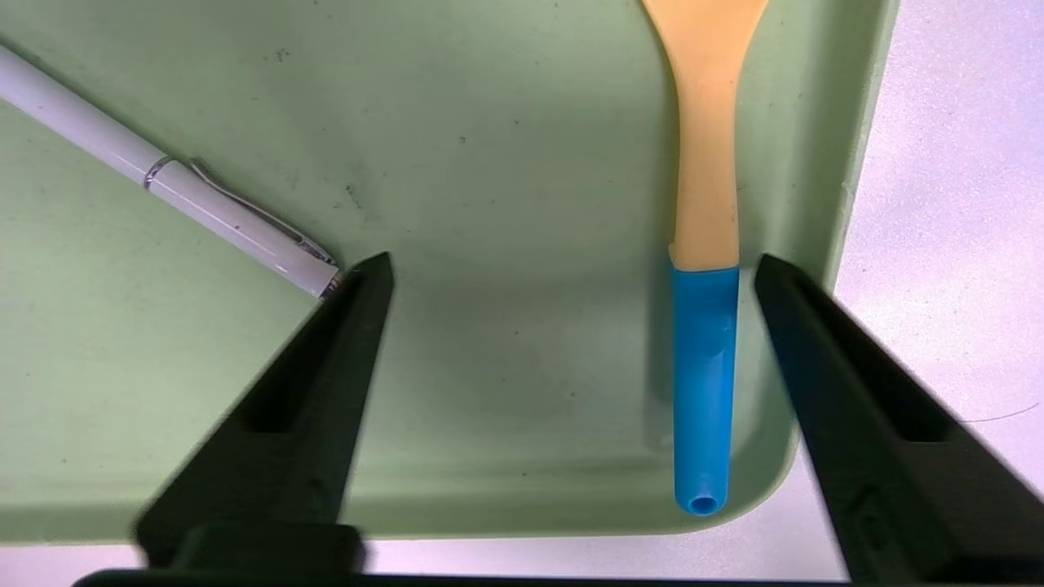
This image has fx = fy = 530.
will need to grip the blue handle at 705,288, how wide is it
1: 0.030 m
2: 0.014 m
2
How far back from the lens is the bare light green tray at 451,129?
1: 0.165 m
2: 0.084 m
3: 0.233 m
4: 0.118 m
4
